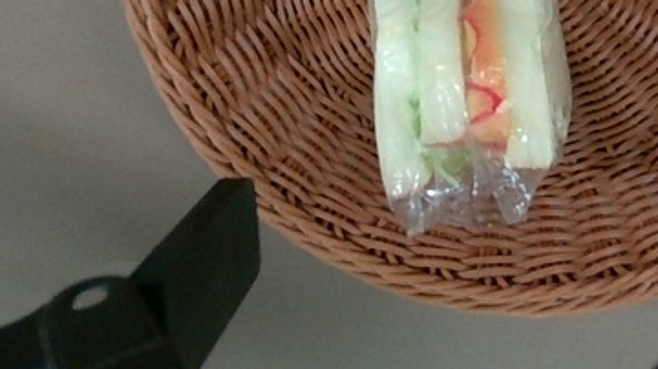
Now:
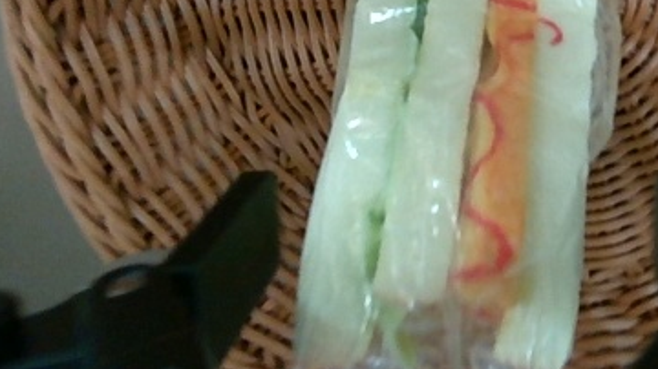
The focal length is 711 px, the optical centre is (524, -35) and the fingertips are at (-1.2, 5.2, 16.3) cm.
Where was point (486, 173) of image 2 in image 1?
[476, 60]
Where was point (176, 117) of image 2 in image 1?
[280, 107]
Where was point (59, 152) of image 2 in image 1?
[208, 145]
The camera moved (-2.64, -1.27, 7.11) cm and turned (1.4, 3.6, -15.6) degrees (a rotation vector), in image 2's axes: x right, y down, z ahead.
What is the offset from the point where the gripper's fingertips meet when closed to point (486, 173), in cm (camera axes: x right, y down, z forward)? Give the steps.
Same point in image 1: (476, 60)
Lens distortion: small
Corrected for the turn = (476, 60) rotated by (-1.4, -3.6, 15.6) degrees = (405, 56)
Shift in y = 56 - 173 = -117 px
Pixels from centre = 56 - (-35) = 91 px
Depth = (focal length * move down - pixels from centre * move ahead) / shift = (711 * (-1.27) - 91 * 7.11) / (-117) = (-902.97 - 647.01) / (-117) = -1549.98 / (-117) = 13.2 cm
Right of the camera = (x - centre x) * depth / focal length = (486 - 524) * 13.2 / 711 = -0.7 cm
Down from the camera = (y - centre y) * depth / focal length = (173 - (-35)) * 13.2 / 711 = 3.9 cm
Offset = (right, down, depth) - fingertips = (-0.7, 3.9, 13.2) - (-1.2, 5.2, 16.3) = (0.5, -1.3, -3.1) cm
Is that point where the fingertips would close? no
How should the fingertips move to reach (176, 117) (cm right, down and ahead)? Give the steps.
Same point in image 1: (280, 107)
Lens distortion: small
Corrected for the turn = (280, 107) rotated by (-1.4, -3.6, 15.6) degrees = (195, 50)
Shift in y = 50 - 117 = -67 px
Pixels from centre = 50 - (-35) = 85 px
Depth = (focal length * move down - pixels from centre * move ahead) / shift = (711 * (-1.27) - 85 * 7.11) / (-67) = (-902.97 - 604.35) / (-67) = -1507.32 / (-67) = 22.5 cm
Right of the camera = (x - centre x) * depth / focal length = (176 - 524) * 22.5 / 711 = -11.0 cm
Down from the camera = (y - centre y) * depth / focal length = (117 - (-35)) * 22.5 / 711 = 4.8 cm
Offset = (right, down, depth) - fingertips = (-11.0, 4.8, 22.5) - (-1.2, 5.2, 16.3) = (-9.8, -0.4, 6.2) cm
Is that point where the fingertips would close? no
